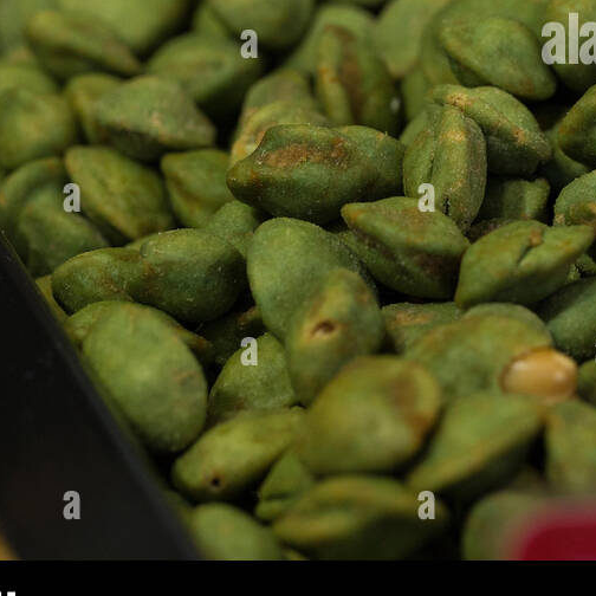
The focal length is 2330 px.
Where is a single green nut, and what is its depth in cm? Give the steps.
Pixel: (317, 170)
Opposite edges: (226, 180), (401, 160)
Size in the image = sqrt((401 - 226)**2 + (180 - 160)**2) = 176 px
Actual size ~ 2.4 cm
Depth = focal length * actual size / size in the image = 2330 * 2.4 / 176 = 31.8 cm
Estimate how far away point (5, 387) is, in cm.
28.0
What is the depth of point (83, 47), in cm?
35.5
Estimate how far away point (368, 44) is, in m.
0.35
